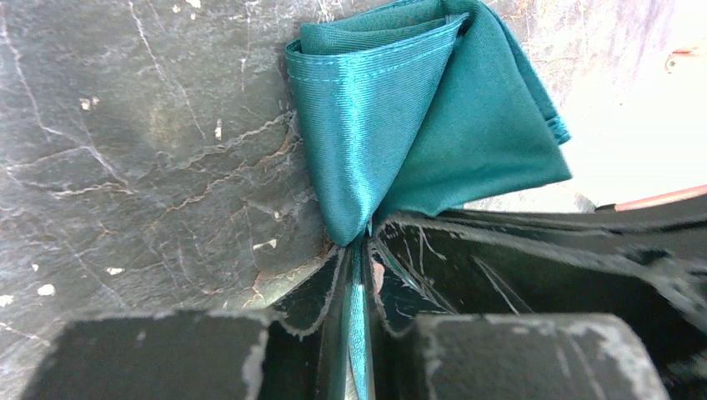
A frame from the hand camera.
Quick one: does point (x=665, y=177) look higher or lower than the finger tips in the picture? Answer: In the picture, point (x=665, y=177) appears higher than the finger tips.
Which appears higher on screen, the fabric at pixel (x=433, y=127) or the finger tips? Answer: In the shot, the fabric at pixel (x=433, y=127) appears higher than the finger tips.
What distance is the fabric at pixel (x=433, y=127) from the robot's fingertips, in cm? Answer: Looks like 5.7 cm.
